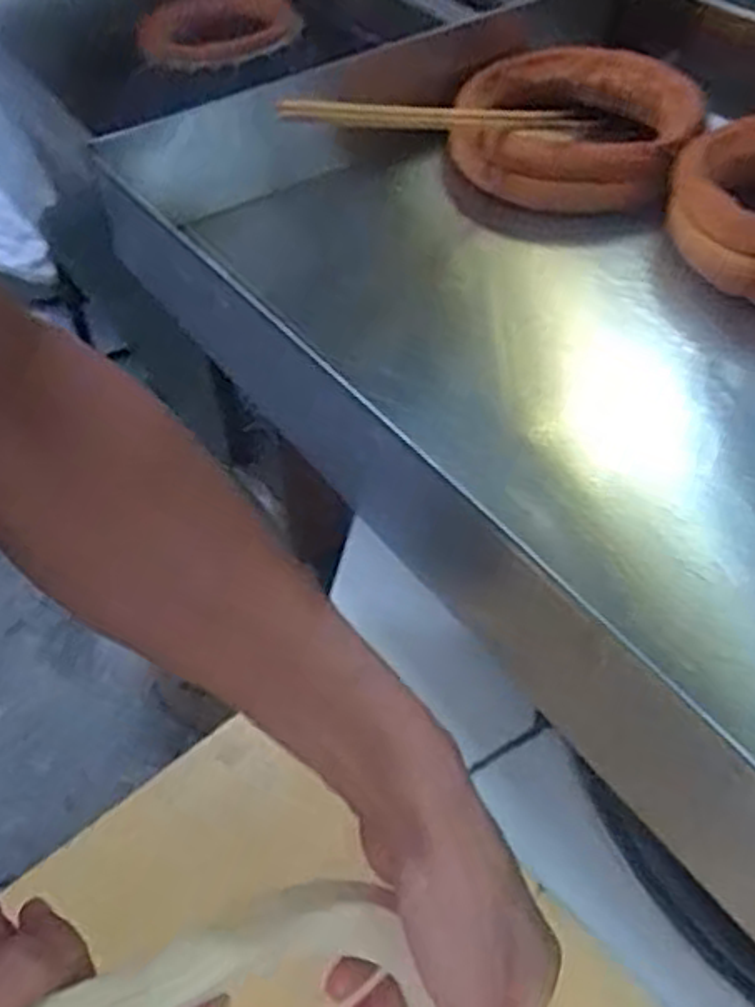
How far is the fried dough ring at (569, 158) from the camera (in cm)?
88.8
